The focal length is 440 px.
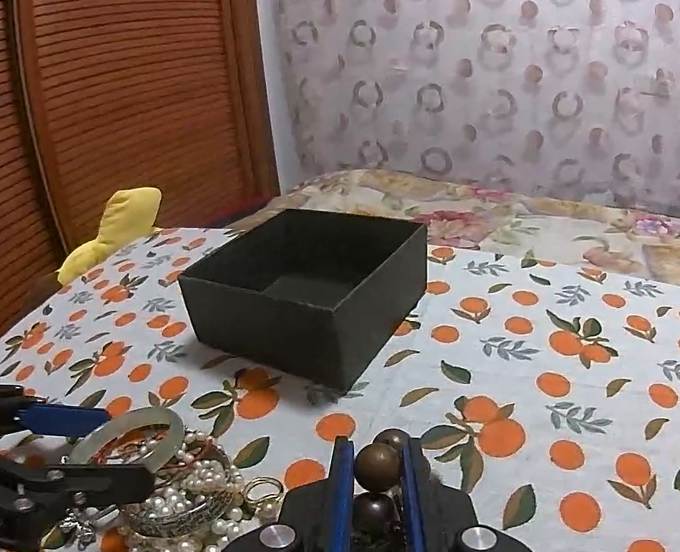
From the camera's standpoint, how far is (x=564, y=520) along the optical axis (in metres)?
0.154

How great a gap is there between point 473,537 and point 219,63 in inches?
56.53

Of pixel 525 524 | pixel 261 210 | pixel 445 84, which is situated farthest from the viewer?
pixel 445 84

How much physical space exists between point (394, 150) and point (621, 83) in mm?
1185

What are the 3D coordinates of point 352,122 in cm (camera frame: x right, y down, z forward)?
(5.2, -81.2, 223.0)

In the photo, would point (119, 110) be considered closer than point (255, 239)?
No

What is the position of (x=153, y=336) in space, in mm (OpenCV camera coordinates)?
(-151, 44, 332)

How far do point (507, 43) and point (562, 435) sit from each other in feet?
6.672

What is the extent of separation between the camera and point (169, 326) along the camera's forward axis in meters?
0.342

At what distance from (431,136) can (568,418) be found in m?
2.066

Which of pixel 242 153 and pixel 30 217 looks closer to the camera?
pixel 30 217

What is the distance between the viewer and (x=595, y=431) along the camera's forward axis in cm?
19.6

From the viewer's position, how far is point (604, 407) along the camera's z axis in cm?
20.9

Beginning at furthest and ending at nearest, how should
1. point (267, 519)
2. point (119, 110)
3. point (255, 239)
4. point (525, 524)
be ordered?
point (119, 110) → point (255, 239) → point (267, 519) → point (525, 524)

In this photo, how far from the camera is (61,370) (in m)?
0.306

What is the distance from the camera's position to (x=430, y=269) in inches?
14.67

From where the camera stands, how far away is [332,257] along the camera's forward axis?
1.192 ft

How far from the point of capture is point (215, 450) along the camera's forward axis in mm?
189

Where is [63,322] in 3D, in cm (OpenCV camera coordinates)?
(-27.9, 3.6, 37.8)

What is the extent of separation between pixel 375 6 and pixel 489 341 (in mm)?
2131

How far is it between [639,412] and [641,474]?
4.6 cm

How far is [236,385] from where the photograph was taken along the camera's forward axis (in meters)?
0.267

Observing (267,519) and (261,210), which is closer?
(267,519)
